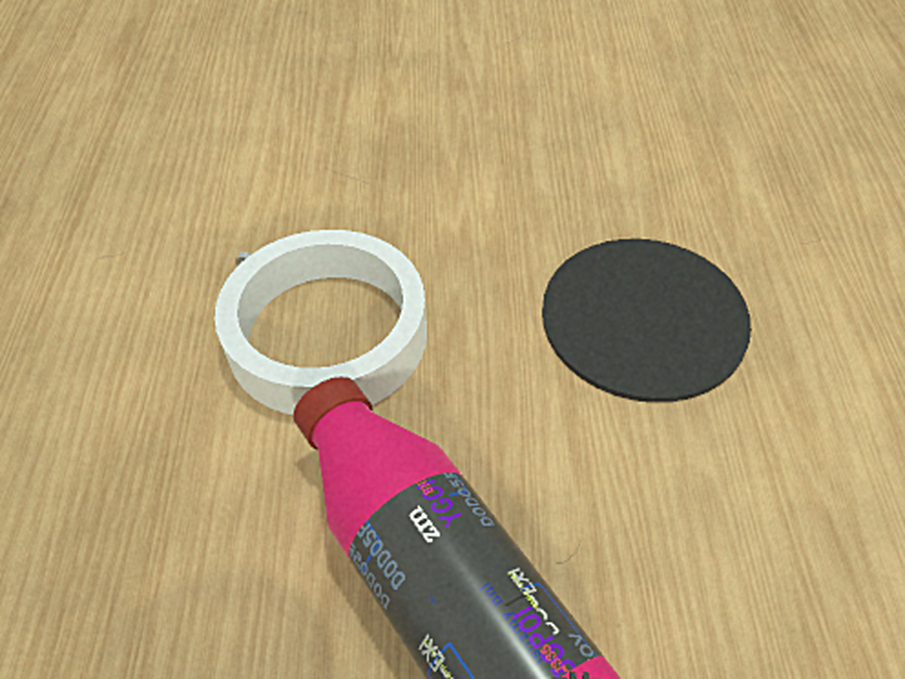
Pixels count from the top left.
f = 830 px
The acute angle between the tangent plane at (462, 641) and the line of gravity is 59°.
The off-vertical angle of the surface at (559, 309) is 90°.
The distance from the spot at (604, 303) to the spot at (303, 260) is 0.152 m.
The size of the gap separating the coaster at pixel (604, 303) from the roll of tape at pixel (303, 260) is 0.057 m.
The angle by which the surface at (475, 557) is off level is 12°.
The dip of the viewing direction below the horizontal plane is 51°.
